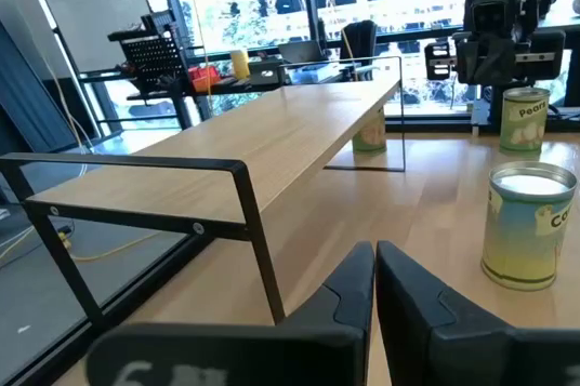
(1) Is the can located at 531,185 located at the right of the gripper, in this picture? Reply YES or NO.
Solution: YES
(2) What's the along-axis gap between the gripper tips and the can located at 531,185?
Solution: ~18.6 cm
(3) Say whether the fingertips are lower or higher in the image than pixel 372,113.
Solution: lower
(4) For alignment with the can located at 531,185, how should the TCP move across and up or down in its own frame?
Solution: 15.4 cm to the right, then 3.9 cm down
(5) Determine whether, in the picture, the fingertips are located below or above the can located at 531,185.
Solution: below
